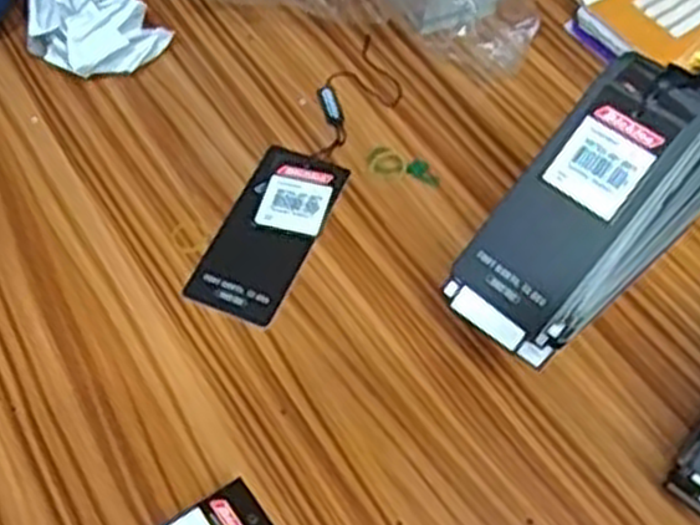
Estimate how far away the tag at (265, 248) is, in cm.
51.1
